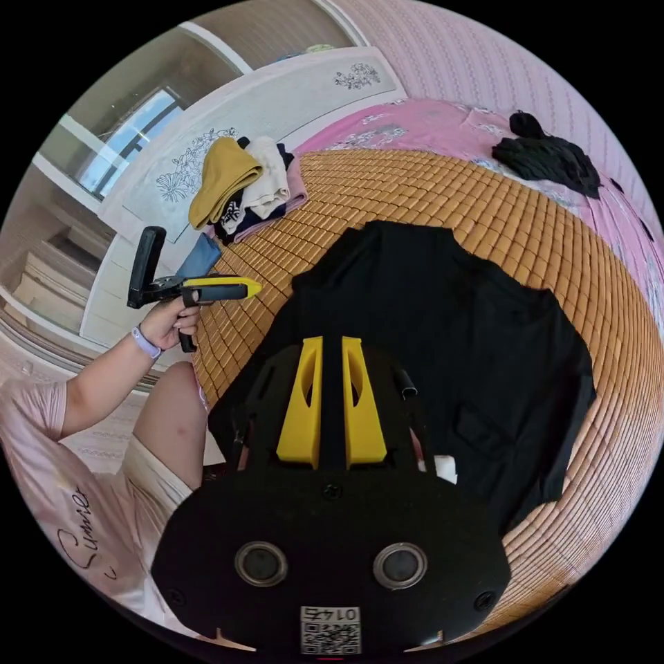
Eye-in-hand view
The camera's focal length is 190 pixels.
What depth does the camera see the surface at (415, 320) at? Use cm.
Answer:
24.5 centimeters
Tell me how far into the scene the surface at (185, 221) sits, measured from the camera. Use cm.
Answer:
62.4 centimeters
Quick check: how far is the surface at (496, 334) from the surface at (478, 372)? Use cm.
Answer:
5.6 centimeters
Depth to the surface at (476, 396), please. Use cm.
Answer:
18.8 centimeters
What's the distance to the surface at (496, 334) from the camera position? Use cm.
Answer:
19.6 centimeters
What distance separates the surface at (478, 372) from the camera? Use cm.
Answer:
19.5 centimeters
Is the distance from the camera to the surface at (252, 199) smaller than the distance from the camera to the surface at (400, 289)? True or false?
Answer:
False
